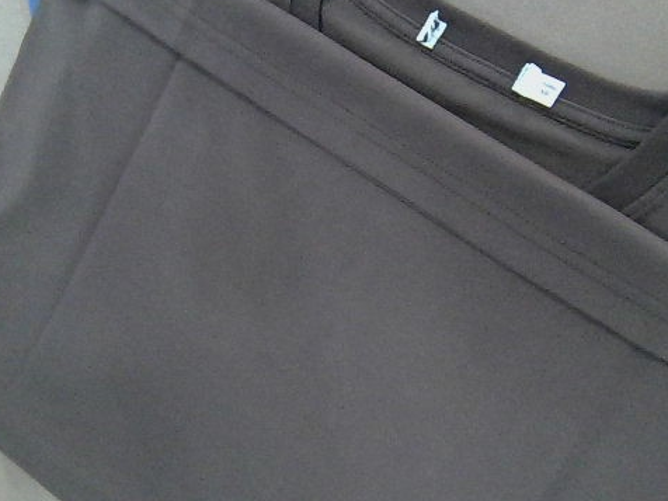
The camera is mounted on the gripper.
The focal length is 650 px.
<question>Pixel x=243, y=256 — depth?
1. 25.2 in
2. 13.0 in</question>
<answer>2.</answer>
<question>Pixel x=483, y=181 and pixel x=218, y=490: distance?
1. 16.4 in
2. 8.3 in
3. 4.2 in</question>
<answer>2.</answer>
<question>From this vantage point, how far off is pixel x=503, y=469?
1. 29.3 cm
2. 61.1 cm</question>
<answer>1.</answer>
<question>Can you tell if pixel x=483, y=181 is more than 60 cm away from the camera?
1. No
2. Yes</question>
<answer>1.</answer>
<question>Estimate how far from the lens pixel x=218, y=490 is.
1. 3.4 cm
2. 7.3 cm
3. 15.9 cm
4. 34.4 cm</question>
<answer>4.</answer>
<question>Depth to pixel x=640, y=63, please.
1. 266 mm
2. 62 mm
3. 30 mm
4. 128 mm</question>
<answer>1.</answer>
